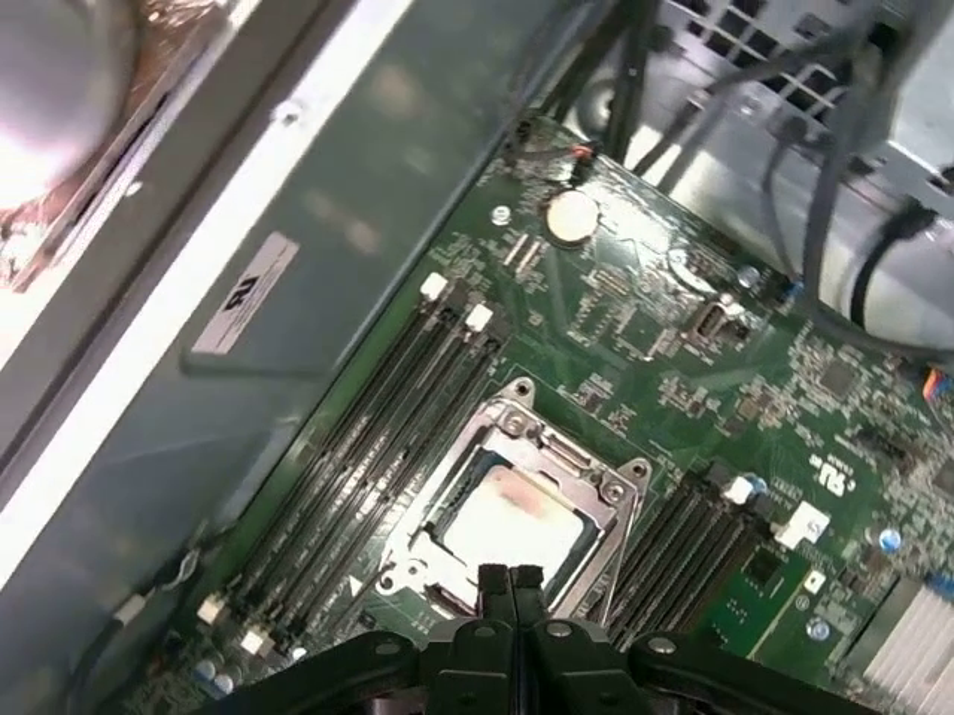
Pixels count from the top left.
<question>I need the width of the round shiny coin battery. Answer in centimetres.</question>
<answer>approximately 2.1 cm</answer>
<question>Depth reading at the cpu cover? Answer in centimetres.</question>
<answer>approximately 22.7 cm</answer>
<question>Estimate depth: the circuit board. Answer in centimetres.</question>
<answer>approximately 23.3 cm</answer>
